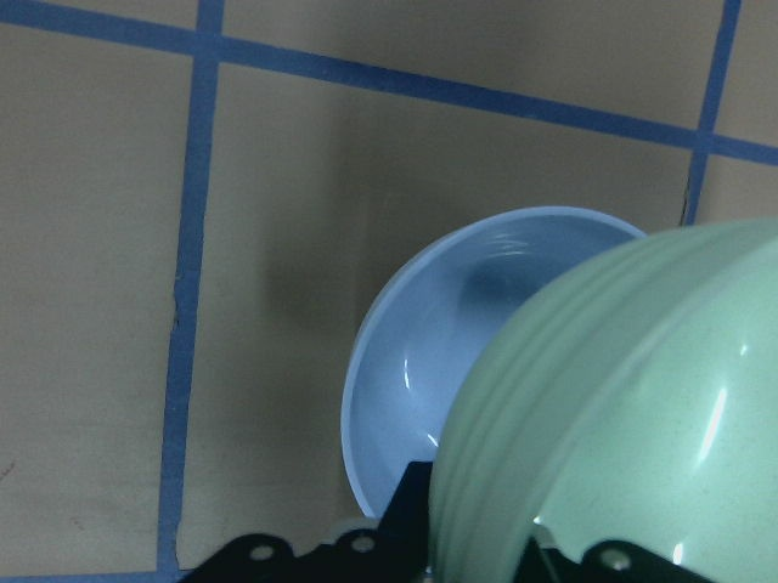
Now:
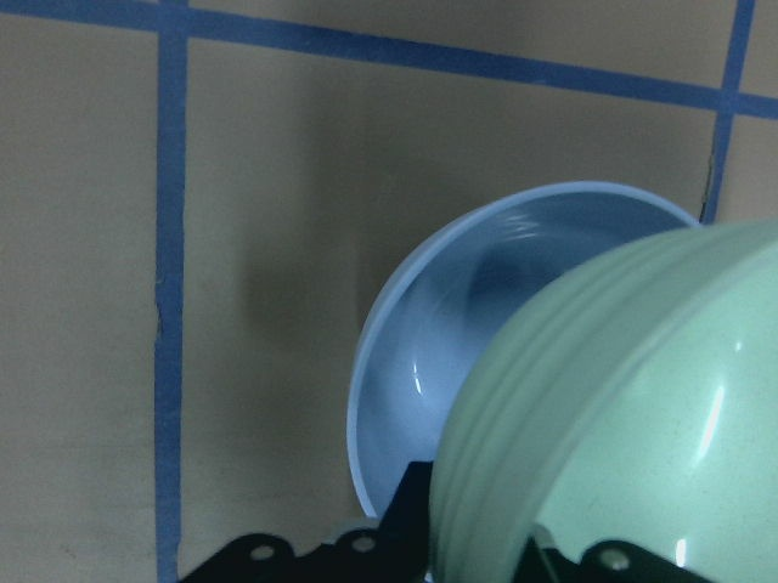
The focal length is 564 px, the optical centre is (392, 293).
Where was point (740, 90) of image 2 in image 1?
[715, 132]
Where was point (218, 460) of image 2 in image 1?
[220, 446]
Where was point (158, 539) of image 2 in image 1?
[160, 517]
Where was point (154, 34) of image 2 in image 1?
[190, 58]
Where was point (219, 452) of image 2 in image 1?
[222, 438]
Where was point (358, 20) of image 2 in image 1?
[370, 53]
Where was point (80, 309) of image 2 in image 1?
[106, 298]
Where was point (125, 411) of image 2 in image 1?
[139, 394]
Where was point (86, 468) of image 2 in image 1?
[100, 445]
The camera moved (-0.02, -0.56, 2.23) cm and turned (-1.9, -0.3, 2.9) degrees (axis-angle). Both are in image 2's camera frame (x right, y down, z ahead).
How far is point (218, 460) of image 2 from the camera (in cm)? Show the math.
Same point in image 1: (220, 446)
Lens distortion: small
With the camera's turn undone = (220, 446) rotated by (1.9, 0.3, -2.9) degrees = (232, 434)
Parallax in y = 434 − 460 = -26 px
Pixels from centre = 434 − 293 = 141 px
Depth = (focal length × move down − pixels from centre × move ahead) ÷ parallax = (564 × (-0.56) − 141 × 2.23) ÷ (-26) = (-315.84 − 314.43) ÷ (-26) = -630.27 ÷ (-26) = 24.2 cm
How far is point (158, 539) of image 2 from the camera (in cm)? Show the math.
Same point in image 1: (160, 517)
Lens distortion: small
With the camera's turn undone = (160, 517) rotated by (1.9, 0.3, -2.9) degrees = (177, 506)
Parallax in y = 506 − 539 = -33 px
Pixels from centre = 506 − 293 = 213 px
Depth = (focal length × move down − pixels from centre × move ahead) ÷ parallax = (564 × (-0.56) − 213 × 2.23) ÷ (-33) = (-315.84 − 474.99) ÷ (-33) = -790.83 ÷ (-33) = 24.0 cm
